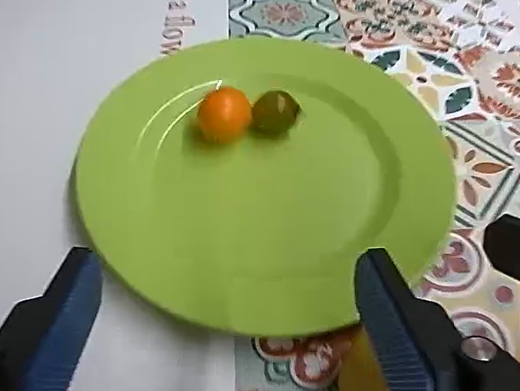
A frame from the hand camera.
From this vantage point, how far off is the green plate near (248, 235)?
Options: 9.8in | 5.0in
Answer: 9.8in
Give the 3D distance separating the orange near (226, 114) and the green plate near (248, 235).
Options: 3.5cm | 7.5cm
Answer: 7.5cm
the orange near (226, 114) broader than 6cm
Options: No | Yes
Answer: No
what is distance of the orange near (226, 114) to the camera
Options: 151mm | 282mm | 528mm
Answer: 282mm
